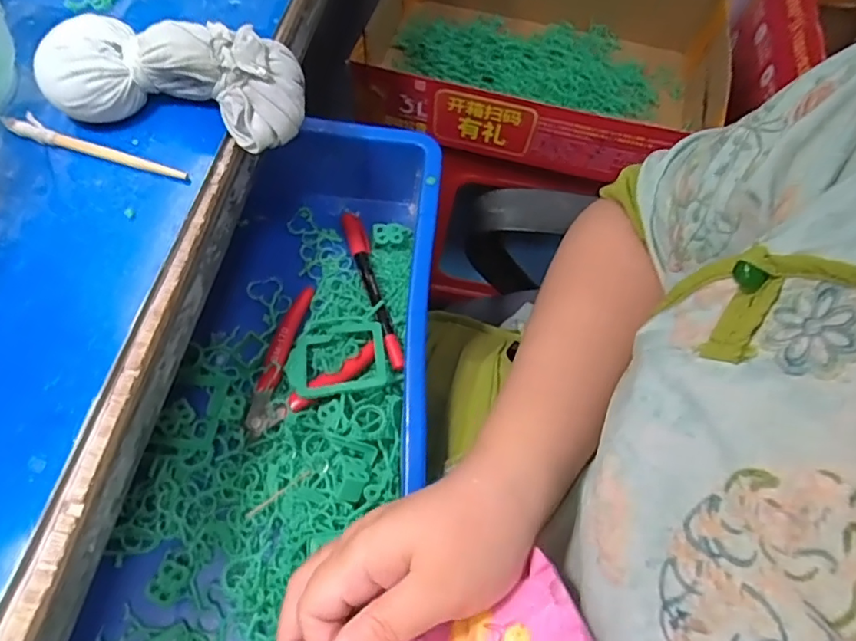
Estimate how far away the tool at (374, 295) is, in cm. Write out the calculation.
Edges: (348, 212), (402, 368)
Actual size across the line of sight: about 12.6 cm
Size in the image = sqrt((402 - 348)^2 + (368 - 212)^2) = 165 px
Focal length: about 560 px
Depth = focal length * actual size / size in the image = 560 * 12.6 / 165 = 42.8 cm
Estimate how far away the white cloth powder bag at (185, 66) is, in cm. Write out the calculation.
Edges: (36, 49), (304, 99)
Actual size across the line of sight: about 14.9 cm
Size in the image = sqrt((304 - 36)^2 + (99 - 49)^2) = 273 px
Depth = focal length * actual size / size in the image = 560 * 14.9 / 273 = 30.6 cm
